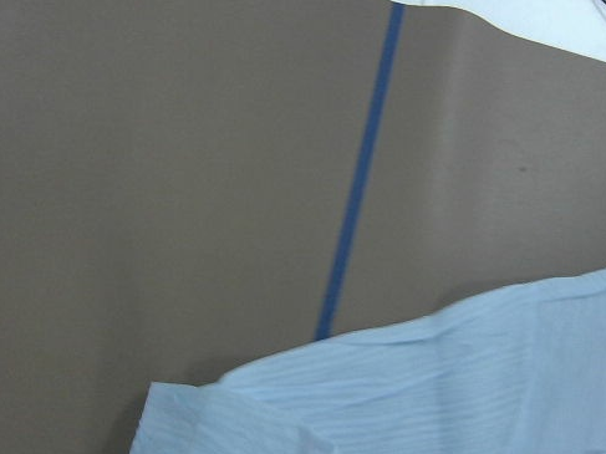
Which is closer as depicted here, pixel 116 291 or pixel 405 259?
pixel 116 291

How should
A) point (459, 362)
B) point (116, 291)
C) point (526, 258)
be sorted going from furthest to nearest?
1. point (526, 258)
2. point (459, 362)
3. point (116, 291)

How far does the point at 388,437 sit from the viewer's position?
1.224ft

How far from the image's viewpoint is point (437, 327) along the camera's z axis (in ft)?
1.310

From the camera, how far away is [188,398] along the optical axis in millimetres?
328

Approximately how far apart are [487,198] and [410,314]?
0.111 m

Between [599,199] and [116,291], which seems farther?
[599,199]

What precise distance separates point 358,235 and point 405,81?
0.133 metres

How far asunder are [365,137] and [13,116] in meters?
0.244

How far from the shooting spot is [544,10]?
2.079 feet

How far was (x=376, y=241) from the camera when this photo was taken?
41.2 cm

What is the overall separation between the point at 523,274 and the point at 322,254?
151 mm

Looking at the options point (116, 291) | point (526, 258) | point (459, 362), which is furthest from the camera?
point (526, 258)

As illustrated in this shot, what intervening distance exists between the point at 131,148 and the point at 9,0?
0.464 ft

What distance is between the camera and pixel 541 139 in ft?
1.509

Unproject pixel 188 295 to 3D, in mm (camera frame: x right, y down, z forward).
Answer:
(-75, 45, 379)

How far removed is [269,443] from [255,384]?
6.0 cm

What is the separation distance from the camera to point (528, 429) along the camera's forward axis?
390 millimetres

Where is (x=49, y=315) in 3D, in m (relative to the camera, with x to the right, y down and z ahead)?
(-0.157, 0.055, 0.361)

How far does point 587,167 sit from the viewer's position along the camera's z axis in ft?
1.508

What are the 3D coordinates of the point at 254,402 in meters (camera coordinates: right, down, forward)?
(-0.027, 0.099, 0.323)

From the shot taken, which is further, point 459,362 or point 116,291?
point 459,362

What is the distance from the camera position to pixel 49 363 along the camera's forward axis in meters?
0.352
